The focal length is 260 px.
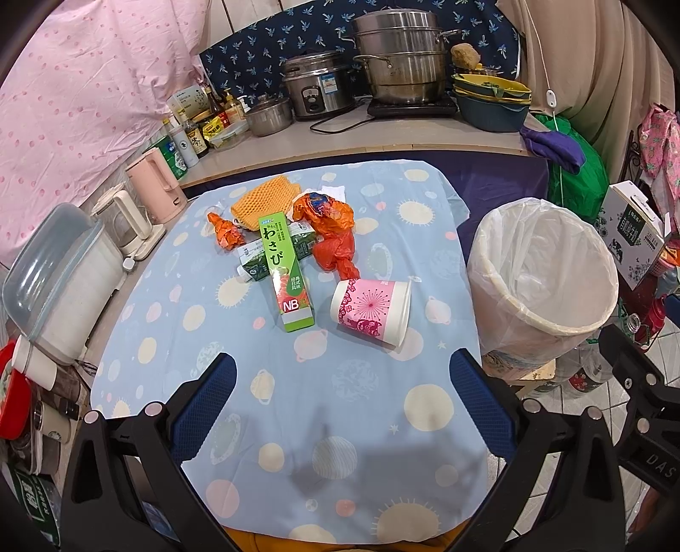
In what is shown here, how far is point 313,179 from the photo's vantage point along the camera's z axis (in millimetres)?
570

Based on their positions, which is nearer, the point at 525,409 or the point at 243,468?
the point at 525,409

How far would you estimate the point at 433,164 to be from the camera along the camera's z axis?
25.97 inches

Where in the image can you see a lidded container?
(55,276)

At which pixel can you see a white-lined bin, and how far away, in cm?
(543, 276), 41.8 cm

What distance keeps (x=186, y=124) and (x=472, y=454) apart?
1.30 meters

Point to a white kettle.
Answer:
[123, 223]

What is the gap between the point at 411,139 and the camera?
0.57 m

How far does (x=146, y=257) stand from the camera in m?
0.61

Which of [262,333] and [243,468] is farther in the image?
[262,333]

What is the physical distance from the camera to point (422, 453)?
0.21m

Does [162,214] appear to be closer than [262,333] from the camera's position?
No

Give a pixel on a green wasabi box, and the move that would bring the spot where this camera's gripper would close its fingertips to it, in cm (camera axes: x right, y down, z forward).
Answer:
[285,271], offset (-7.2, -3.9, 20.6)

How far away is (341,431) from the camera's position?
23.9cm

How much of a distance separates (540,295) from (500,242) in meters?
0.18

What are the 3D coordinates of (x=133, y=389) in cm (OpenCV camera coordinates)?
(-34.9, 19.2, 30.5)

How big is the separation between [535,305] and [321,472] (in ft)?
1.69

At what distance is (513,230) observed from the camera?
37.9cm

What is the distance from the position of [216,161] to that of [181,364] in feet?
2.55

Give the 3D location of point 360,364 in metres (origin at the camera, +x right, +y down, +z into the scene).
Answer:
(0.022, 0.101, 0.286)

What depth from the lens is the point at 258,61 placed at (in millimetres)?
876

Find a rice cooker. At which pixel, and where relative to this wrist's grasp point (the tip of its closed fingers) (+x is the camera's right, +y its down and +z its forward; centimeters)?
(316,85), offset (-8.3, -69.1, 59.6)

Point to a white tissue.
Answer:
(334,191)
